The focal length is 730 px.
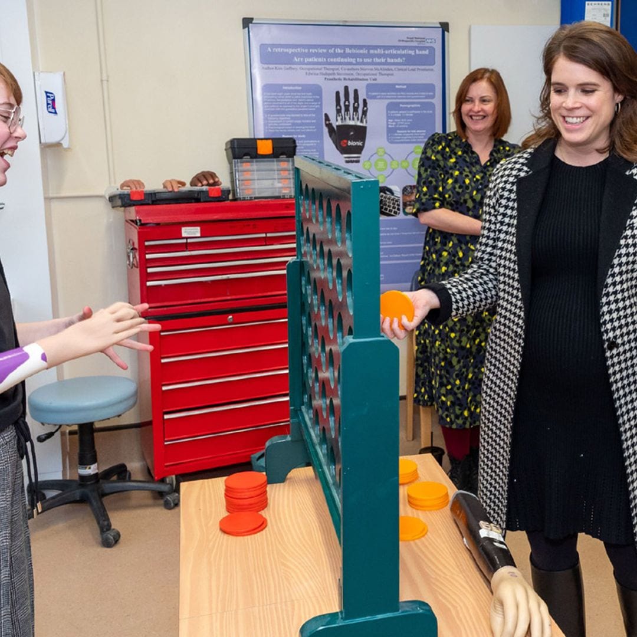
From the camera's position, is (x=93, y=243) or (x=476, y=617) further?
(x=93, y=243)

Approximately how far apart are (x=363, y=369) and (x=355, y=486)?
0.15 metres

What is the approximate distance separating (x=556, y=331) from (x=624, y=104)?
0.51 m

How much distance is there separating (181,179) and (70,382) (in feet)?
3.95

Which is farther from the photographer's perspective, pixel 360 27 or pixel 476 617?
pixel 360 27

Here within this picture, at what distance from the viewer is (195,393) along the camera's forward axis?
3.14m

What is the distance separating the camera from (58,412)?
9.16 feet

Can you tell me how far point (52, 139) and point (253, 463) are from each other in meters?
1.69

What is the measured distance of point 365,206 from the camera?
0.90m

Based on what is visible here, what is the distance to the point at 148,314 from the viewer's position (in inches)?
119

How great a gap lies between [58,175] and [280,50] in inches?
49.8

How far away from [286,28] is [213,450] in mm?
2111

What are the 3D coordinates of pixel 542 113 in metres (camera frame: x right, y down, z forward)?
(0.53, -0.48, 1.73)

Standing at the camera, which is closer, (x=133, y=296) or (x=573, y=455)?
(x=573, y=455)

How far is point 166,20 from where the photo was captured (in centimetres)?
354

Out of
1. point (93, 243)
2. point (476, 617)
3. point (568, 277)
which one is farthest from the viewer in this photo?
point (93, 243)

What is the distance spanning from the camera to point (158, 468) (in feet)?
10.3

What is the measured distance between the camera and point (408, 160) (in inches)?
157

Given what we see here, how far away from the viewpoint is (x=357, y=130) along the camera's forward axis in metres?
3.89

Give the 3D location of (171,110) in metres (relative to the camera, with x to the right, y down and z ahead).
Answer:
(-0.73, -1.03, 3.61)

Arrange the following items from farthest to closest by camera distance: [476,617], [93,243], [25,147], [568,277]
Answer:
[93,243] → [25,147] → [568,277] → [476,617]

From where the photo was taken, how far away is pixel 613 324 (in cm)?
151

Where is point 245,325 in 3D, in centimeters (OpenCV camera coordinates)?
(-32, 3, 318)
